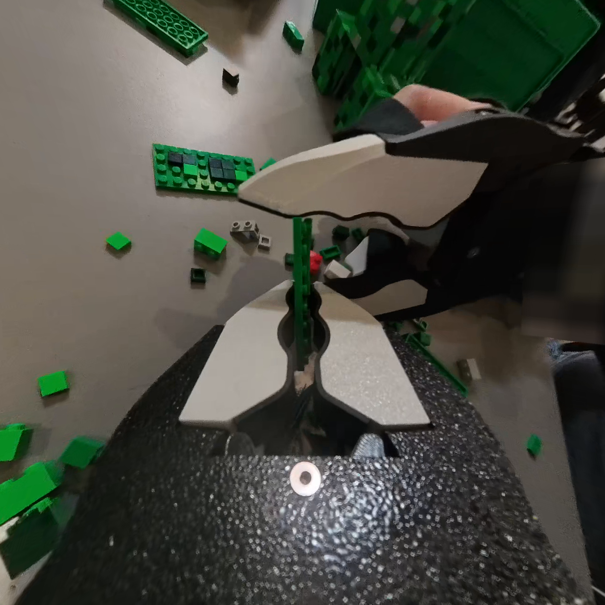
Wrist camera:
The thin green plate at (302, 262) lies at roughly 100 mm from the camera.
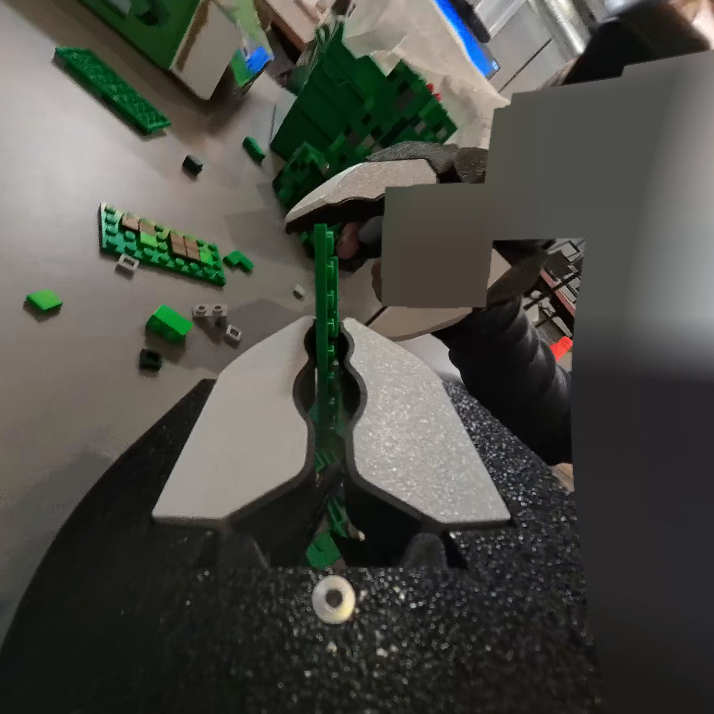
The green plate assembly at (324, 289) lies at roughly 100 mm from the camera.
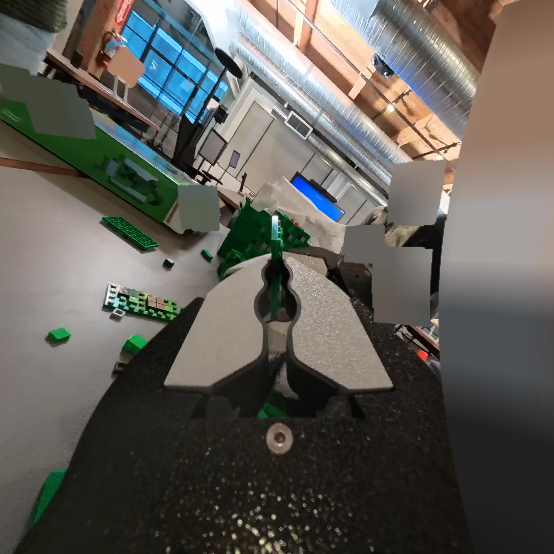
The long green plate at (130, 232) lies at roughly 306 mm from the camera.
